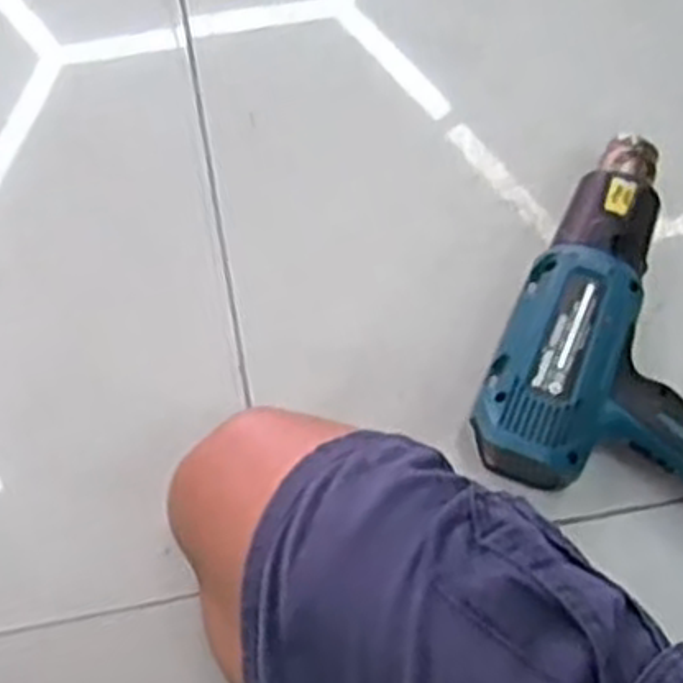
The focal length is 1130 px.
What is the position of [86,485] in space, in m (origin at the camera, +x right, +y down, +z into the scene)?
(-0.160, 0.090, 0.723)

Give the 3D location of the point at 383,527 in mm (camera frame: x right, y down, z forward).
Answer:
(20, 87, 524)

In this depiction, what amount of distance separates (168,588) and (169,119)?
315 millimetres

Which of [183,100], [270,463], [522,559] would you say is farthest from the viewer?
[183,100]

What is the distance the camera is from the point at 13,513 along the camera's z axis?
2.346 feet

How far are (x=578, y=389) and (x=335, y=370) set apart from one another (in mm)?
166

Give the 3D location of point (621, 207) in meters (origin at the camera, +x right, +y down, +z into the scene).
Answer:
(0.173, -0.083, 0.692)

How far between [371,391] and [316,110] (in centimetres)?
20.6

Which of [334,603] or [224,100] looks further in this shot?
[224,100]

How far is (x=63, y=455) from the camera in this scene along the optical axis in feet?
2.38

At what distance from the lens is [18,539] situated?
2.335ft

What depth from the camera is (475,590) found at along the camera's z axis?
19.13 inches

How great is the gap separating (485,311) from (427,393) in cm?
7.0

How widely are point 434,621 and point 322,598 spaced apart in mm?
60

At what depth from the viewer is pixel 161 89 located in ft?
2.60

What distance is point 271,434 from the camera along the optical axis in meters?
0.63

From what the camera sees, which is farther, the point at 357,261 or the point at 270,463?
the point at 357,261

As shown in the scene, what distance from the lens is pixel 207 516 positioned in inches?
23.88

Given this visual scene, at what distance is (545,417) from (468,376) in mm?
95

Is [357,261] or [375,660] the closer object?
[375,660]

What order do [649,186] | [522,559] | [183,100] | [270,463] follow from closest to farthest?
1. [522,559]
2. [270,463]
3. [649,186]
4. [183,100]

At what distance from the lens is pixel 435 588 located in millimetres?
493

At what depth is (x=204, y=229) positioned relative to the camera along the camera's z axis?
0.77 meters
